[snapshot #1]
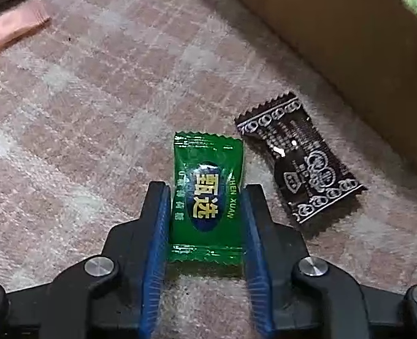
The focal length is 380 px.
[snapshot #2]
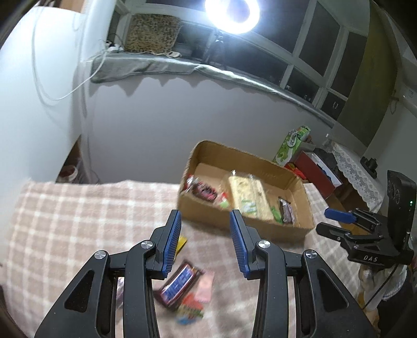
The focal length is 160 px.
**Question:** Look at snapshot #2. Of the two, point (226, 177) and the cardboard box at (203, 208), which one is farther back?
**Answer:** point (226, 177)

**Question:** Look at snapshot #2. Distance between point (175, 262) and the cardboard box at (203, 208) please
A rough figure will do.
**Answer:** about 4 inches

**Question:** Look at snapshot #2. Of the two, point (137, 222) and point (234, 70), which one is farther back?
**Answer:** point (234, 70)

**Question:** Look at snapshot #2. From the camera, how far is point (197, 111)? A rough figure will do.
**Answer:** about 25 inches

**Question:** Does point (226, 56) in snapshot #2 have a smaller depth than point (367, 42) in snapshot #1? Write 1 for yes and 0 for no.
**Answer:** 0

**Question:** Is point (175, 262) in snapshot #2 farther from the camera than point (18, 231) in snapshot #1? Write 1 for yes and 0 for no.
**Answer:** 1

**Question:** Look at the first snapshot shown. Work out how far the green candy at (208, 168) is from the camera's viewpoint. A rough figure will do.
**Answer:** about 5 inches

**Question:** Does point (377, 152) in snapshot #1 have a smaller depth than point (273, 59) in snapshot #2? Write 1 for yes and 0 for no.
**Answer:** 1

